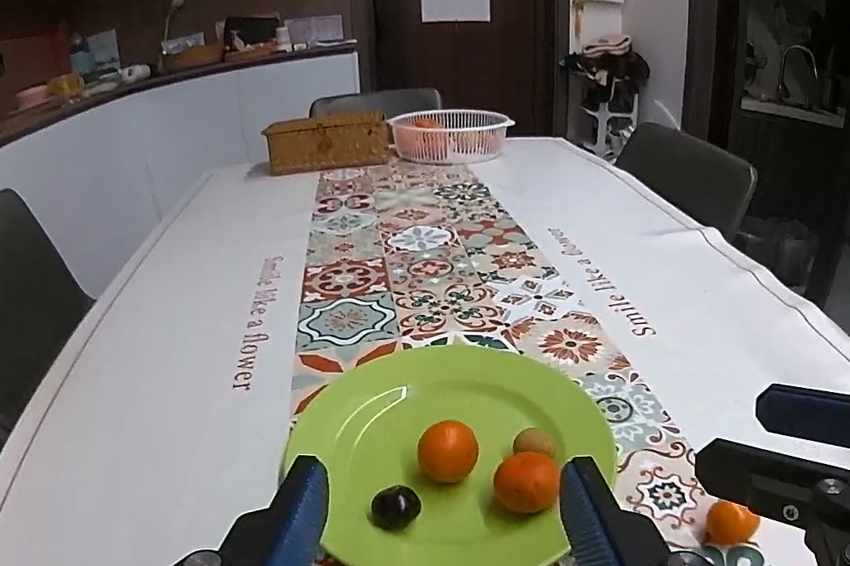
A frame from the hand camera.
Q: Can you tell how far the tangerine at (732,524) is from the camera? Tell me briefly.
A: Estimated at 25.7 cm.
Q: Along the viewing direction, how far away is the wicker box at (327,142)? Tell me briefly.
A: Somewhere near 96.4 cm.
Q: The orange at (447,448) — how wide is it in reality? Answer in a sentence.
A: It's about 3.7 cm across.
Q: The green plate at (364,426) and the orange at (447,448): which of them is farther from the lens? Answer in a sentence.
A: It would be the green plate.
